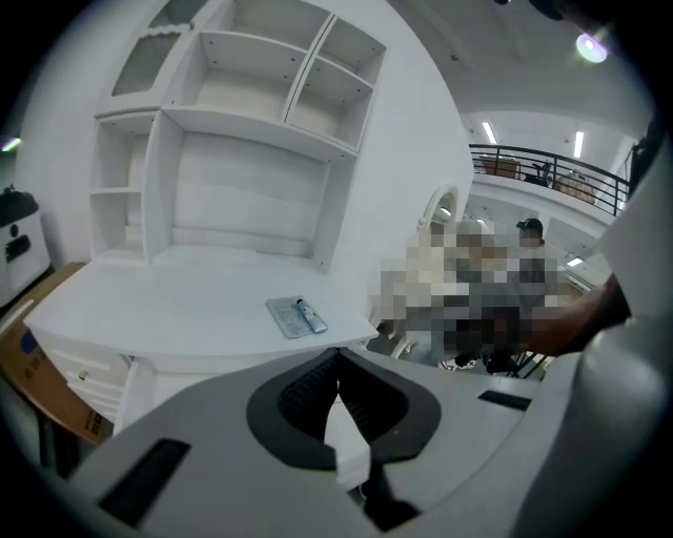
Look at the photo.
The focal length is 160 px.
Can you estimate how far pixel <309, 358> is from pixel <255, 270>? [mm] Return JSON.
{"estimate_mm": 548}
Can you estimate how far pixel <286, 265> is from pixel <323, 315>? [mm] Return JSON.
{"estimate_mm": 345}
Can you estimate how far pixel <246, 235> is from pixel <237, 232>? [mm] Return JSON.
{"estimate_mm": 50}
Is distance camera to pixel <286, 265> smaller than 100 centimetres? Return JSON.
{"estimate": true}
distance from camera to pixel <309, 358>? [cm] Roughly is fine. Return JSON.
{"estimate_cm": 9}
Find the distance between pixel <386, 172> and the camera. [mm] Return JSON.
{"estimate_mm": 887}
